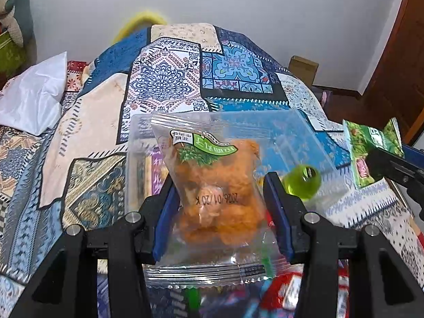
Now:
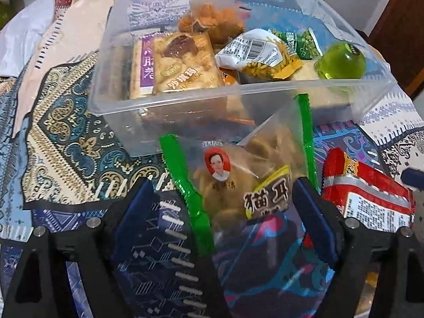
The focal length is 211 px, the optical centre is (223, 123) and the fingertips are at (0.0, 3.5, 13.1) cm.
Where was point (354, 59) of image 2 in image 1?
[310, 180]
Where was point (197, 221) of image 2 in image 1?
[190, 291]
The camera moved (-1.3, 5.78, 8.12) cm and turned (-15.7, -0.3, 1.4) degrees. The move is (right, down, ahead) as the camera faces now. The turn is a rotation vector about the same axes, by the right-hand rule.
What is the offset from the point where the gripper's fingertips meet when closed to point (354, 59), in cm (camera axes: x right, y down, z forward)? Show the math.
Same point in image 1: (310, 180)
Lens distortion: too large to triangulate
Depth by eye ≈ 15.6 cm
Right of the camera ≈ 11.7 cm
Down from the camera ≈ -5.7 cm
Offset = (right, down, depth) − fingertips = (11.7, -5.7, 15.6) − (0.0, 3.5, 13.1) = (11.7, -9.2, 2.5) cm
Between the fingers? no
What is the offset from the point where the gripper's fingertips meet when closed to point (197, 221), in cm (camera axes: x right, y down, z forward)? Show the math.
Same point in image 1: (190, 291)
Lens distortion: too large to triangulate
Depth by eye ≈ 11.3 cm
Right of the camera ≈ -1.5 cm
Down from the camera ≈ 5.7 cm
Offset = (right, down, depth) − fingertips = (-1.5, 5.7, 11.3) − (0.0, 3.5, 13.1) = (-1.5, 2.2, -1.8) cm
Between the fingers? maybe
